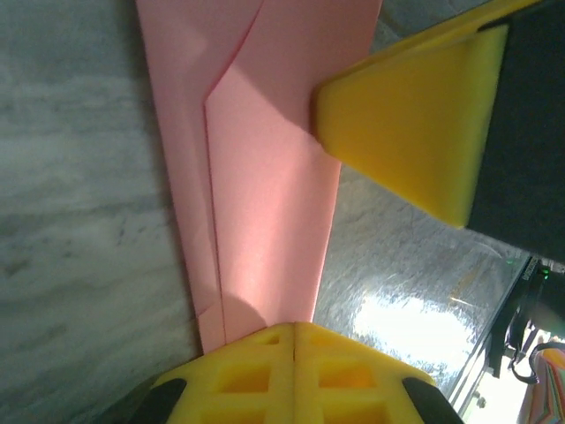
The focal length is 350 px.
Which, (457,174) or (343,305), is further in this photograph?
(343,305)

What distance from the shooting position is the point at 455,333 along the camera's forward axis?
0.217 metres

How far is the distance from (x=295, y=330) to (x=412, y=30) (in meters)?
0.100

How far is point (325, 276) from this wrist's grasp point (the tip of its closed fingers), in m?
0.022

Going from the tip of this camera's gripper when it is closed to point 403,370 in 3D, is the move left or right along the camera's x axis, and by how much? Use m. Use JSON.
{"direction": "right", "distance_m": 0.021}

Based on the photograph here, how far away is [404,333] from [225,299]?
0.370 feet

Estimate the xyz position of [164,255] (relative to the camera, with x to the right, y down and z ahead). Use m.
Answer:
(-0.023, 0.008, 0.065)

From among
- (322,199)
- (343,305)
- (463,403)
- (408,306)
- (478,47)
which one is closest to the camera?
(478,47)

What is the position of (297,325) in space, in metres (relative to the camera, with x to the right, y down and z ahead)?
(0.003, 0.028, 0.086)

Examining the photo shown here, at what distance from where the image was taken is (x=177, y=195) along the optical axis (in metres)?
0.063

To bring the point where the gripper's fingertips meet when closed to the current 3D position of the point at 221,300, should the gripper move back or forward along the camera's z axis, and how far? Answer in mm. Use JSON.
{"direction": "back", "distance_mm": 18}

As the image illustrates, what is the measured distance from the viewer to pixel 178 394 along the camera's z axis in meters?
0.059

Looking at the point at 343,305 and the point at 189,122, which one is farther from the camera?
the point at 343,305

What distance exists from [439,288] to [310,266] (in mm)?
114

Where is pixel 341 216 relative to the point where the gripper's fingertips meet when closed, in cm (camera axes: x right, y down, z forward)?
(1.5, -3.4, 1.1)

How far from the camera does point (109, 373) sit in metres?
0.062

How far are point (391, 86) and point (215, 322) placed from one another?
6.0cm

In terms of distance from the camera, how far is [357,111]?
7.2 centimetres

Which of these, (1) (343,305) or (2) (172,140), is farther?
(1) (343,305)

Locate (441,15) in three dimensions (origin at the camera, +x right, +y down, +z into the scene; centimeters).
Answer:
(5.6, -7.1, 12.4)

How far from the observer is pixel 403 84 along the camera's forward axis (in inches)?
2.44

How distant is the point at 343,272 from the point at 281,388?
5.5cm

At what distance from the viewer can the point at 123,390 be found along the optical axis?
2.54 inches

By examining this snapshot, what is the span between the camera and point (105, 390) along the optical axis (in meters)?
0.062

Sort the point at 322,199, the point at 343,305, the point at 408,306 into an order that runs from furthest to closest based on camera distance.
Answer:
the point at 408,306 → the point at 343,305 → the point at 322,199

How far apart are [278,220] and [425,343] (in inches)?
5.59

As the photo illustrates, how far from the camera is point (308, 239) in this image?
3.58 inches
